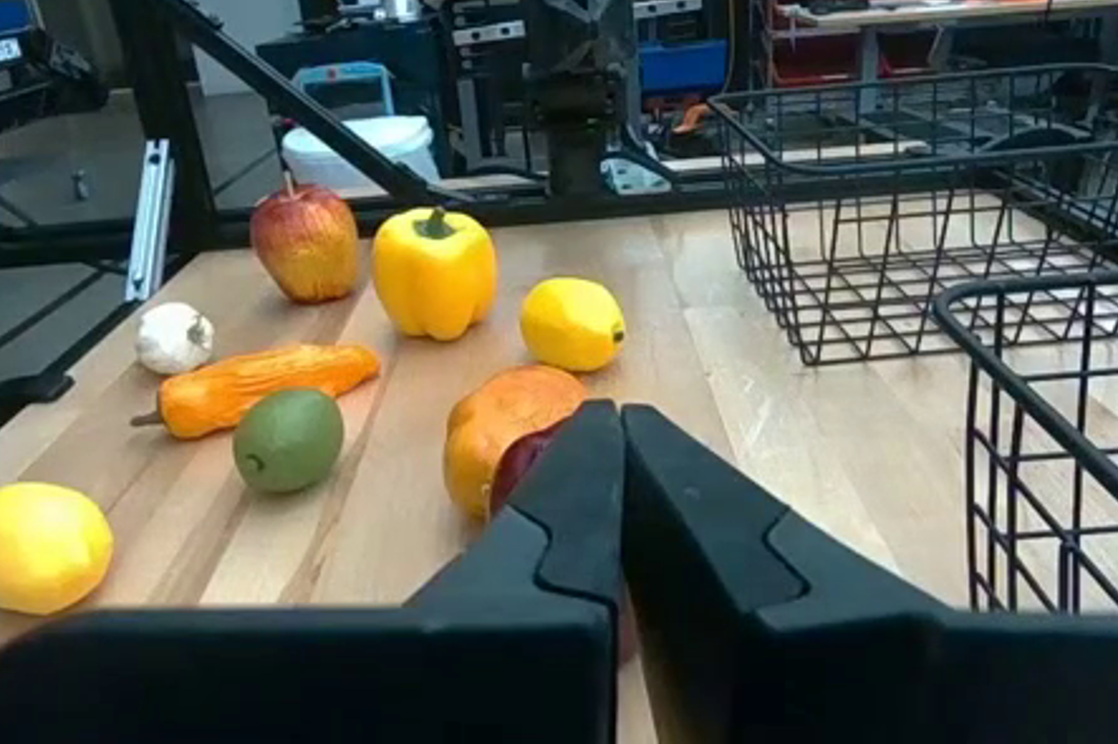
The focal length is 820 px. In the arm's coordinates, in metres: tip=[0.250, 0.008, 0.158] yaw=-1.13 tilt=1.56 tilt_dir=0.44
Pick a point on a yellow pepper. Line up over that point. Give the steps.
Yellow pepper: at (432, 243)
Spot straight below the gripper: below the image
Offset right in the image ≈ -0.094 m
Offset up in the image ≈ 0.388 m
Image right, in the arm's axes = (cos(yaw), sin(yaw)) = (cos(-1.13), sin(-1.13)) = (0.427, -0.904)
Image up, in the arm's axes = (-sin(yaw), cos(yaw)) = (0.904, 0.427)
Move = offset right · image right + offset up · image up = -0.094 · (0.427, -0.904) + 0.388 · (0.904, 0.427) = (0.311, 0.251) m
New position = tip + move = (0.250, 0.008) + (0.311, 0.251) = (0.561, 0.259) m
Distance to move = √(0.311² + 0.251²) = 0.400 m
Lined up before moving (within 0.02 m)? 0.400 ≥ 0.02, so no
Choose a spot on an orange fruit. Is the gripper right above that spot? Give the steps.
Orange fruit: at (528, 394)
Spot straight below the gripper: below the image
Offset right in the image ≈ -0.033 m
Offset up in the image ≈ 0.222 m
Image right, in the arm's axes = (cos(yaw), sin(yaw)) = (cos(-1.13), sin(-1.13)) = (0.427, -0.904)
Image up, in the arm's axes = (-sin(yaw), cos(yaw)) = (0.904, 0.427)
Move = offset right · image right + offset up · image up = -0.033 · (0.427, -0.904) + 0.222 · (0.904, 0.427) = (0.187, 0.125) m
New position = tip + move = (0.250, 0.008) + (0.187, 0.125) = (0.437, 0.133) m
Distance to move = √(0.187² + 0.125²) = 0.225 m
Lined up (within 0.02 m)? 0.225 ≥ 0.02, so no
